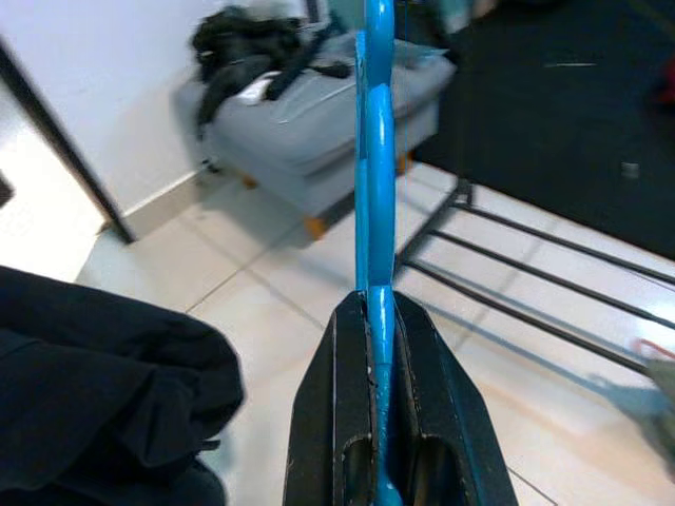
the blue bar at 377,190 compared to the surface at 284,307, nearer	the blue bar at 377,190
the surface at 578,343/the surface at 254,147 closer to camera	the surface at 578,343
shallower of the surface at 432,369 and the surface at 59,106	the surface at 432,369
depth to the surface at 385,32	9 cm
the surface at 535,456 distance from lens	76 cm
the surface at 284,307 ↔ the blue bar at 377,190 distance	100 cm
